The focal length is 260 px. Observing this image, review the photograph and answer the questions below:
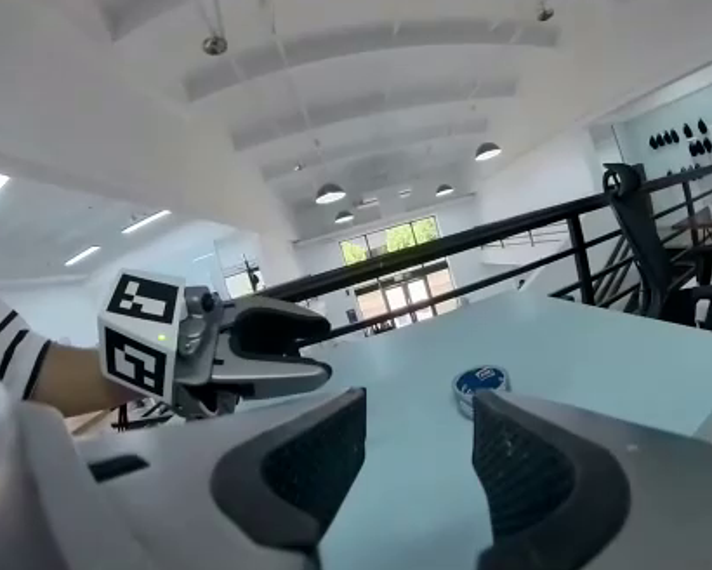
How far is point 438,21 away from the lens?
2345 millimetres

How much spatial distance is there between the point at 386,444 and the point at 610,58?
5292 mm

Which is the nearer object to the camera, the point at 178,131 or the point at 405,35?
the point at 405,35

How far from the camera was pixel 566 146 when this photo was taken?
11.765ft

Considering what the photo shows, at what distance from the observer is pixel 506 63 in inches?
123.63

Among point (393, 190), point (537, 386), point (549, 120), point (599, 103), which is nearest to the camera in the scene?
point (537, 386)

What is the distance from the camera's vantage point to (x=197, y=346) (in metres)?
0.212

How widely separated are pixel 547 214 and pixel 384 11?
10.472ft

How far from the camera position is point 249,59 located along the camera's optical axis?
2586mm

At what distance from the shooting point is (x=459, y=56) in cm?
299.7

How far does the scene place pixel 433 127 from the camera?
4.809m

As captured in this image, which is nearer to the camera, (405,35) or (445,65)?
(405,35)

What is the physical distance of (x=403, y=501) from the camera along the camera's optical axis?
0.277 metres

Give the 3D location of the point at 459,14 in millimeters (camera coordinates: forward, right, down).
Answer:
(2200, 1167, -3512)

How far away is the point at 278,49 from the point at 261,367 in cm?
382.6

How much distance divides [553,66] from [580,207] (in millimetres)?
4674

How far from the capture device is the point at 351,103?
390.3 cm

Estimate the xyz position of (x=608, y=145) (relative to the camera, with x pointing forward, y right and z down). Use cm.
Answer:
(347.0, 525.3, -292.1)

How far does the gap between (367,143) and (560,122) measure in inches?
153.25

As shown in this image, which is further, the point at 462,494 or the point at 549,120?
the point at 549,120

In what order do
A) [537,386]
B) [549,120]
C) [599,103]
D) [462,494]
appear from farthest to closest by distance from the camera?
[549,120], [599,103], [537,386], [462,494]

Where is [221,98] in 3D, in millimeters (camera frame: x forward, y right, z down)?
(3105, -2027, -2541)

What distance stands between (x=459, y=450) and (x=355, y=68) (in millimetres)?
4362
